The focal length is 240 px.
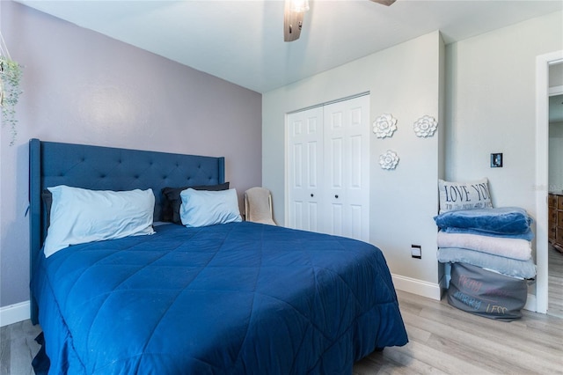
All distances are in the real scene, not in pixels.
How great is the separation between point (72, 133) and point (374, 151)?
114 inches

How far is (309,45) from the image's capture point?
2461 millimetres

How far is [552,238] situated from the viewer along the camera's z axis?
3.82 metres

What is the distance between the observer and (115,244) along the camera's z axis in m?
1.61

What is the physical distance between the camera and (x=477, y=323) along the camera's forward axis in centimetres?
191

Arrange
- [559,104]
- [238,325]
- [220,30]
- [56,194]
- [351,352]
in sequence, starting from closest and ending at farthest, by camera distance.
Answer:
[238,325] < [351,352] < [56,194] < [220,30] < [559,104]

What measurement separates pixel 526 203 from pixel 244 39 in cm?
296

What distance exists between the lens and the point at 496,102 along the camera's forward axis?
7.39 feet

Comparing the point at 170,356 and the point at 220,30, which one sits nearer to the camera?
the point at 170,356

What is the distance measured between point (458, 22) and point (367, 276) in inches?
92.8

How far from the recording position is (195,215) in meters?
2.29

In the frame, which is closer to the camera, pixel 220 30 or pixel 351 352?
pixel 351 352

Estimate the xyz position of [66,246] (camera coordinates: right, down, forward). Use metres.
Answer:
(-1.40, 0.38, 1.58)

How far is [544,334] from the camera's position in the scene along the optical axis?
1.75 meters

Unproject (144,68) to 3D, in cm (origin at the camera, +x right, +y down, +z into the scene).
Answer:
(-142, -124, 252)

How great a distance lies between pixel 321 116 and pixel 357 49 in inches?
34.0

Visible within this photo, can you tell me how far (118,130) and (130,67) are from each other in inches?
25.9

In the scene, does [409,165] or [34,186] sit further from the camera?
[409,165]

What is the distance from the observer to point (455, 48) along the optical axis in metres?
2.46

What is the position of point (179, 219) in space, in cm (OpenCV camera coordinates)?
(-103, 32, 243)

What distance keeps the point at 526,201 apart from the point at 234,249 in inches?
99.2

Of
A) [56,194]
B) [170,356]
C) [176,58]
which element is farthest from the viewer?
[176,58]

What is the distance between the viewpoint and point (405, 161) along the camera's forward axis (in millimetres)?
2479
